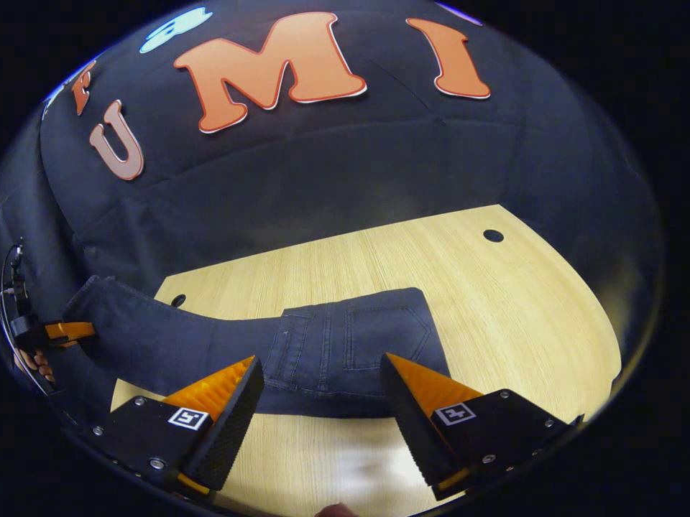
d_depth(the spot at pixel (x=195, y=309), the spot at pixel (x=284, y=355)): 0.157m
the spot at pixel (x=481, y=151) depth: 0.446m
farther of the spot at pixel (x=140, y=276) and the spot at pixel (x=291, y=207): the spot at pixel (x=140, y=276)
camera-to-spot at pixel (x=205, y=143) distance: 0.375m
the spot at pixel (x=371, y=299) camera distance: 0.397m
